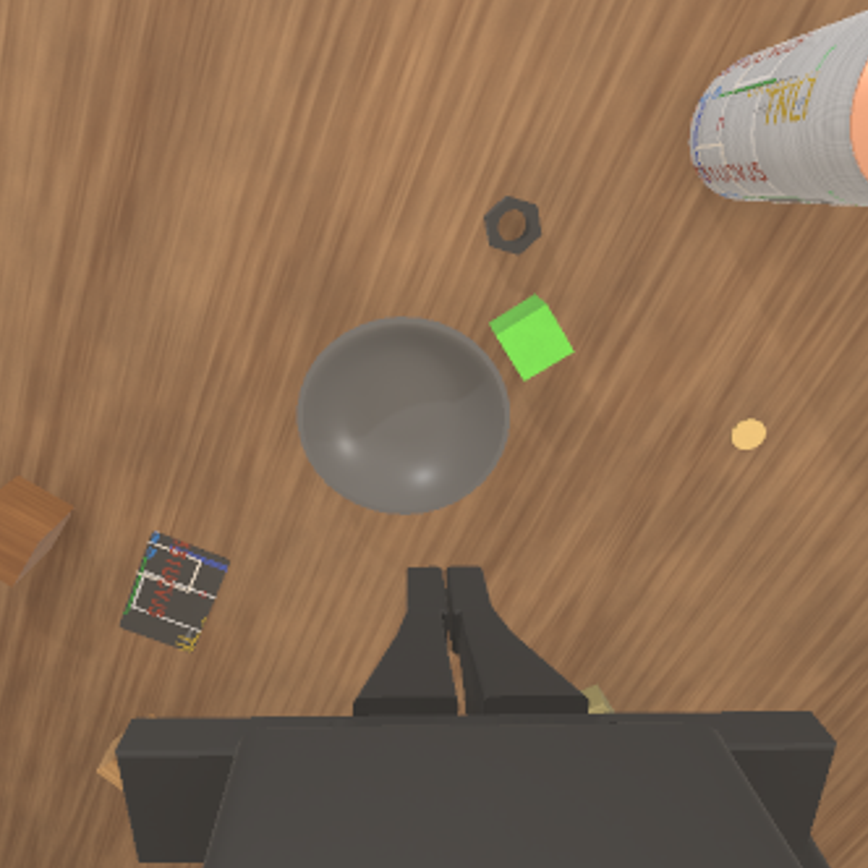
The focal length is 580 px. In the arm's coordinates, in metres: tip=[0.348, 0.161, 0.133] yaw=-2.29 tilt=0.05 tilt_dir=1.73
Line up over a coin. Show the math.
Coin: at (749, 435)
Going straight down, the gripper lands at: (423, 340)
Error right in the image ~ 0.191 m
Error up in the image ~ -0.060 m
Image right, in the arm's axes = (cos(yaw), sin(yaw)) = (cos(-2.29), sin(-2.29)) = (-0.659, -0.752)
Image up, in the arm's axes = (-sin(yaw), cos(yaw)) = (0.752, -0.659)
Move = error right * image right + error up * image up = 0.191 * (-0.659, -0.752) + (-0.060) * (0.752, -0.659) = (-0.171, -0.104) m
New position = tip + move = (0.348, 0.161) + (-0.171, -0.104) = (0.177, 0.057) m
Distance to move = sqrt((-0.171)**2 + (-0.104)**2) = 0.200 m
Already lined up (within 0.02 m)? 0.200 >= 0.02, so no
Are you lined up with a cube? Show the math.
Cube: at (532, 335)
Going straight down, the gripper lands at: (423, 340)
Error right in the image ~ 0.054 m
Error up in the image ~ 0.006 m
Image right, in the arm's axes = (cos(yaw), sin(yaw)) = (cos(-2.29), sin(-2.29)) = (-0.659, -0.752)
Image up, in the arm's axes = (-sin(yaw), cos(yaw)) = (0.752, -0.659)
Move = error right * image right + error up * image up = 0.054 * (-0.659, -0.752) + 0.006 * (0.752, -0.659) = (-0.031, -0.045) m
New position = tip + move = (0.348, 0.161) + (-0.031, -0.045) = (0.317, 0.116) m
Distance to move = sqrt((-0.031)**2 + (-0.045)**2) = 0.055 m
Lined up (within 0.02 m)? 0.055 >= 0.02, so no
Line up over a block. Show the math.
Block: at (11, 529)
Going straight down, the gripper lands at: (423, 340)
Error right in the image ~ -0.236 m
Error up in the image ~ -0.103 m
Image right, in the arm's axes = (cos(yaw), sin(yaw)) = (cos(-2.29), sin(-2.29)) = (-0.659, -0.752)
Image up, in the arm's axes = (-sin(yaw), cos(yaw)) = (0.752, -0.659)
Move = error right * image right + error up * image up = -0.236 * (-0.659, -0.752) + (-0.103) * (0.752, -0.659) = (0.078, 0.245) m
New position = tip + move = (0.348, 0.161) + (0.078, 0.245) = (0.426, 0.406) m
Distance to move = sqrt(0.078**2 + 0.245**2) = 0.257 m
Already lined up (within 0.02 m)? 0.257 >= 0.02, so no
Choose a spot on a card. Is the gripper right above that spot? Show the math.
Card: at (173, 592)
Going straight down, the gripper lands at: (423, 340)
Error right in the image ~ -0.168 m
Error up in the image ~ -0.176 m
Image right, in the arm's axes = (cos(yaw), sin(yaw)) = (cos(-2.29), sin(-2.29)) = (-0.659, -0.752)
Image up, in the arm's axes = (-sin(yaw), cos(yaw)) = (0.752, -0.659)
Move = error right * image right + error up * image up = -0.168 * (-0.659, -0.752) + (-0.176) * (0.752, -0.659) = (-0.022, 0.242) m
New position = tip + move = (0.348, 0.161) + (-0.022, 0.242) = (0.326, 0.403) m
Distance to move = sqrt((-0.022)**2 + 0.242**2) = 0.243 m
Lined up (within 0.02 m)? 0.243 >= 0.02, so no
